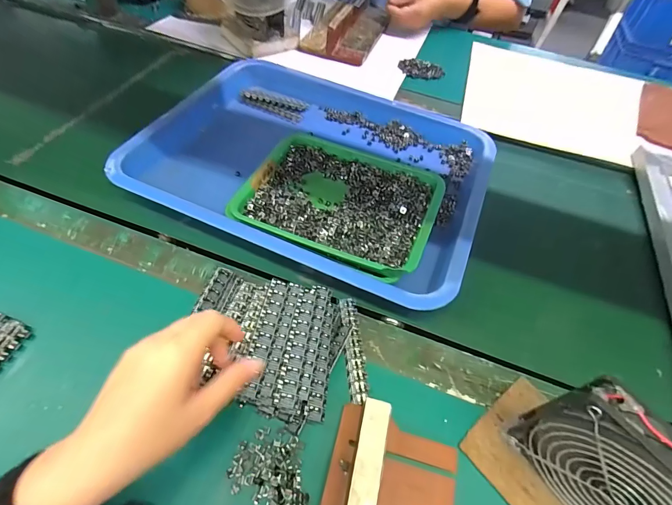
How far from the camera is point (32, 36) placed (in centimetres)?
95.9

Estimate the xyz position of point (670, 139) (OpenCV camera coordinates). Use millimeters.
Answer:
(606, -204, 660)

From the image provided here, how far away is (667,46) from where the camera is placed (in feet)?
5.836

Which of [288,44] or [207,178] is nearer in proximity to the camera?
[207,178]

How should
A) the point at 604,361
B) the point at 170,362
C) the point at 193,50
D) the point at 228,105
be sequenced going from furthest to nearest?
the point at 193,50 > the point at 228,105 > the point at 604,361 > the point at 170,362

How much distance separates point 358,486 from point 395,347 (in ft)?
0.442

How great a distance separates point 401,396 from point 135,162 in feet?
1.360

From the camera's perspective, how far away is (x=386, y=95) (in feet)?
2.137

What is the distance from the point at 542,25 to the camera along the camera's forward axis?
6.294ft

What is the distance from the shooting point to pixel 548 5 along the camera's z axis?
185.0 centimetres

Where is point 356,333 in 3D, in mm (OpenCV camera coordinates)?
(20, 81, 364)

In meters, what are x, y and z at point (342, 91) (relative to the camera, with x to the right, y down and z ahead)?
(0.011, -0.261, 0.593)

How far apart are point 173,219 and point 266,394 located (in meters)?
0.257

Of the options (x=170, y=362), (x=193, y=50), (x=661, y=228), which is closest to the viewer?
(x=170, y=362)

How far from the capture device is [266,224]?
0.399m

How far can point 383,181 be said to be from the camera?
1.491 ft

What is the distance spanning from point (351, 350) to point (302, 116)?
0.393 m

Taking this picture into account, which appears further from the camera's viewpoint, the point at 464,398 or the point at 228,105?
the point at 228,105

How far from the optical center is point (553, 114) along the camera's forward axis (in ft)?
2.222

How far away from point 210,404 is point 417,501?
17.8cm

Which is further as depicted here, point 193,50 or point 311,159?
point 193,50

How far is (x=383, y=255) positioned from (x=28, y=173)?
47.3 centimetres

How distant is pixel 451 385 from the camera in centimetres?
34.5
